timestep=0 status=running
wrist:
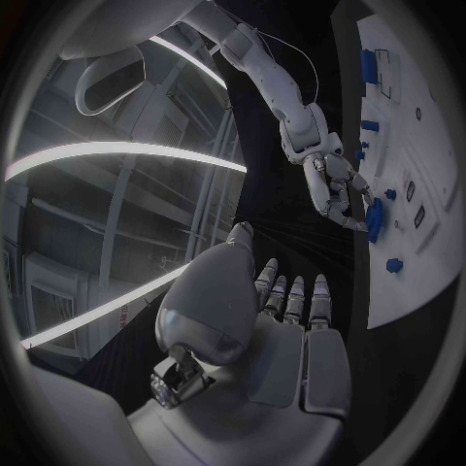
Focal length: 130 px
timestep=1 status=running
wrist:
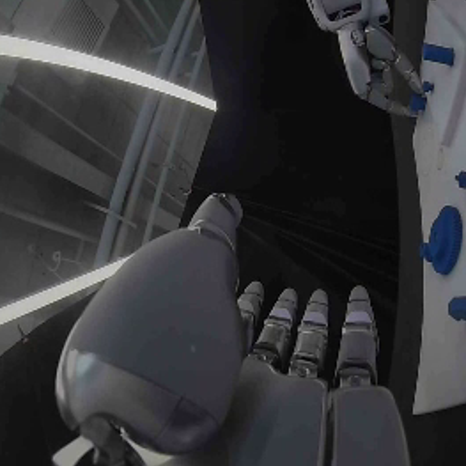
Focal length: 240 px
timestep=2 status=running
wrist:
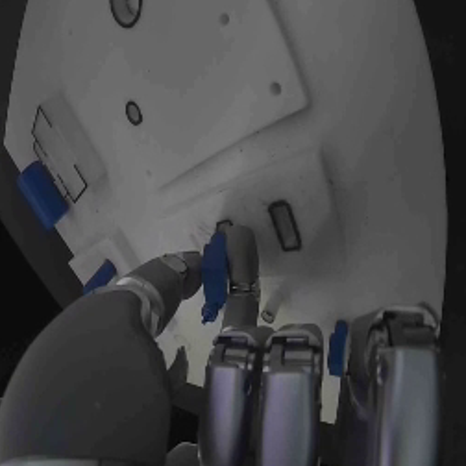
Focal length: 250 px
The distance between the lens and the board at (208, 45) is 0.10 m.
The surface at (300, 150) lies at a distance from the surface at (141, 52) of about 0.08 m.
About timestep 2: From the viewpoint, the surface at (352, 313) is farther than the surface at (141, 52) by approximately 0.03 m.
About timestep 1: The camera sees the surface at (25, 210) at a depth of 1.57 m.
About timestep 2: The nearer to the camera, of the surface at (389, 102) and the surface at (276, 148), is the surface at (389, 102).
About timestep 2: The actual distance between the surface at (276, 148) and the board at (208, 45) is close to 0.05 m.
